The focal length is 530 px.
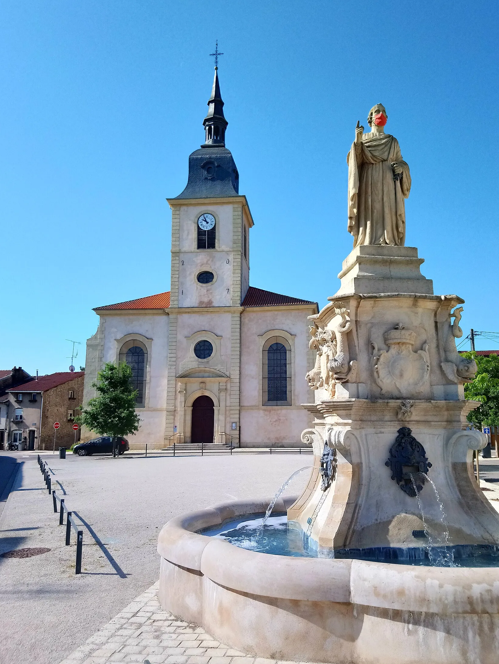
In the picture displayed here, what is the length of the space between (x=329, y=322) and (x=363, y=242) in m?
1.06

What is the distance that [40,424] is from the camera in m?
45.3

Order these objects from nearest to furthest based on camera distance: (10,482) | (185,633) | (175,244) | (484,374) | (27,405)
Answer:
(185,633) → (10,482) → (484,374) → (175,244) → (27,405)

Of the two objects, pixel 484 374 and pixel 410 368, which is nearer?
pixel 410 368

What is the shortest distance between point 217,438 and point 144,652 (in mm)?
29236

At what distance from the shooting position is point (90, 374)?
35.9 meters

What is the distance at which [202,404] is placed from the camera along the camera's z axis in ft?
113

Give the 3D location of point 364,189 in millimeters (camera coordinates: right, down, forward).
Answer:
(1434, -1775, 6566)

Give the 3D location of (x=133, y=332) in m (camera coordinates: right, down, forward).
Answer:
(-7.64, 0.03, 35.67)

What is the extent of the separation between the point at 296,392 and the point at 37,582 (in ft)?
89.3

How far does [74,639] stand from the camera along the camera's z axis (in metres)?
4.72

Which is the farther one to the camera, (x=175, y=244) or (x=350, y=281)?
(x=175, y=244)

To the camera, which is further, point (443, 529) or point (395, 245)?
point (395, 245)

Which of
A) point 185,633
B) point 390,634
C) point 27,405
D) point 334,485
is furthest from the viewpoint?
point 27,405

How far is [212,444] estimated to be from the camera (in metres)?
33.2

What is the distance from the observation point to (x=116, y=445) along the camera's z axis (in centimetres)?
3111

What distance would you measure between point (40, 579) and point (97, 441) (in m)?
26.8

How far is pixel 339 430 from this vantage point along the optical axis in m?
5.36

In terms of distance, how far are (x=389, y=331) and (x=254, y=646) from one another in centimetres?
326

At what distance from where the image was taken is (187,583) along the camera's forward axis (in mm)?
4926

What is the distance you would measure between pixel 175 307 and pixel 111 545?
89.8 feet

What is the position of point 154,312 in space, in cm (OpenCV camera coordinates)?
(-621, -127, 3553)

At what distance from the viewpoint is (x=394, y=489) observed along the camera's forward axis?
536 cm
